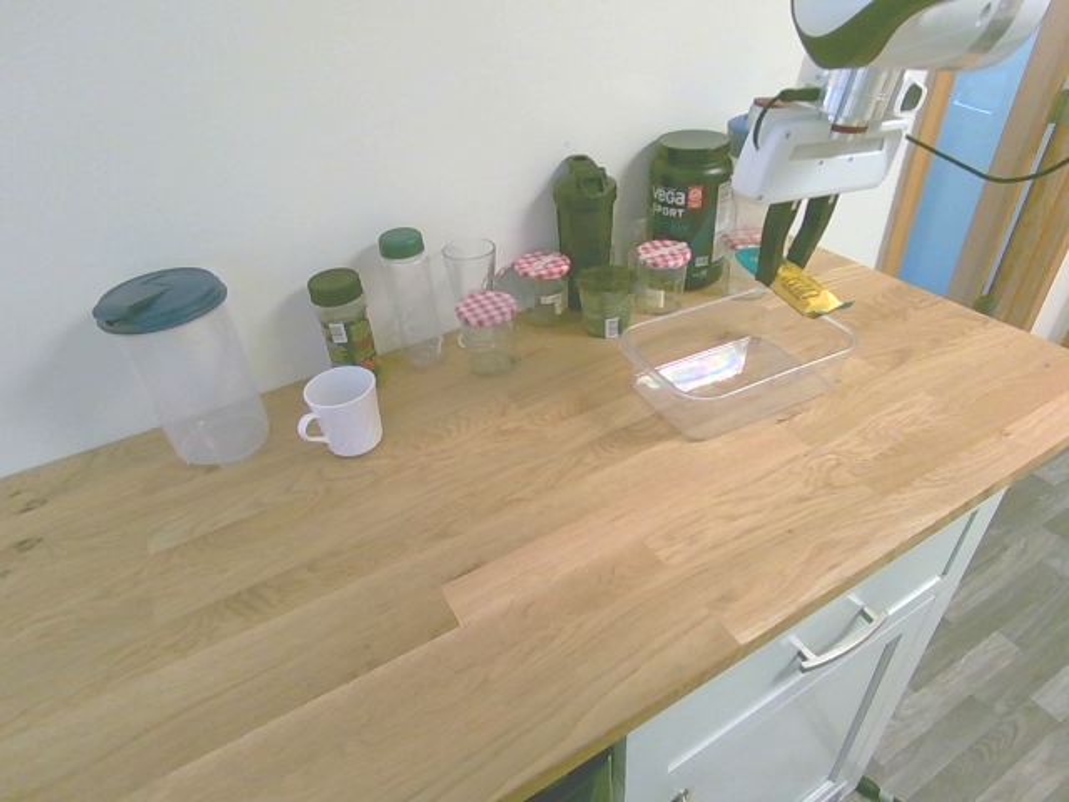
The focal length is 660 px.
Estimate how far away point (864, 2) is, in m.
0.42
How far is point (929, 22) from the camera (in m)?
0.44
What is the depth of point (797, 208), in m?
0.64
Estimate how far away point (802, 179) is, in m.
0.61
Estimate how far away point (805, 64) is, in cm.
58.3
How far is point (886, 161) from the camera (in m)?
0.66
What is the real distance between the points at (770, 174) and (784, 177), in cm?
2.0
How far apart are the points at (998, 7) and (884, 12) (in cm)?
9.6
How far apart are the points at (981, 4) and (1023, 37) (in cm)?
5.5
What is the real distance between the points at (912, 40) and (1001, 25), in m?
0.07
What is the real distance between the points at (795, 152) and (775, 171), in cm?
2.7
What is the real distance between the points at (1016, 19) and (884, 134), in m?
0.19
